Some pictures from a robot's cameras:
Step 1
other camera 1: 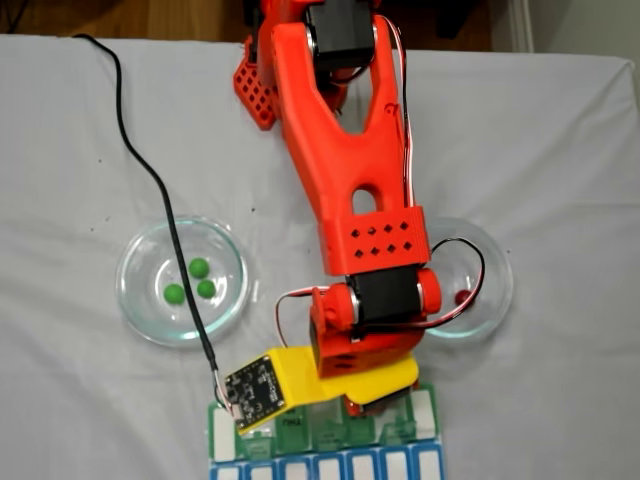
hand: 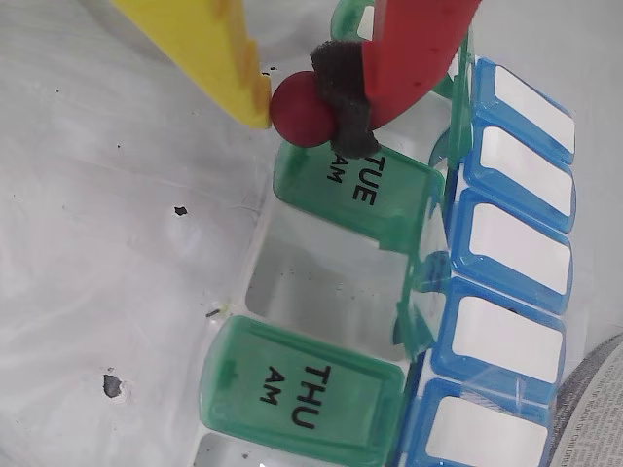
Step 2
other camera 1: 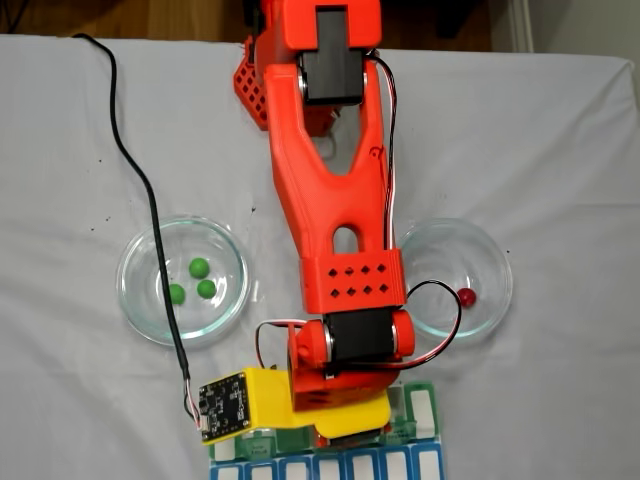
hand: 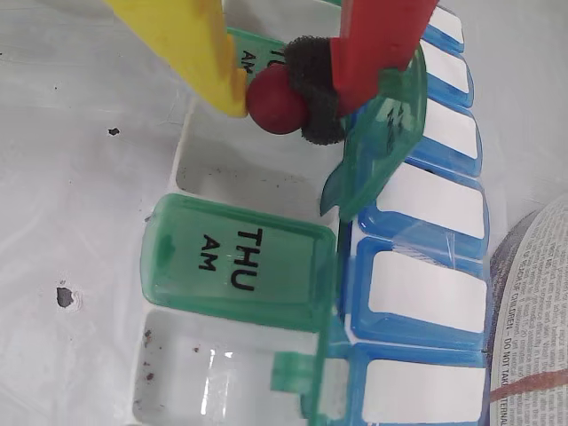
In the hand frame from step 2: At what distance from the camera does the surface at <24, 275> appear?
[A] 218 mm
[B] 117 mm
[B] 117 mm
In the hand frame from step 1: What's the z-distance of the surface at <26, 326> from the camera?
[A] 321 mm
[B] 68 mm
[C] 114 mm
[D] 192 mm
[C] 114 mm
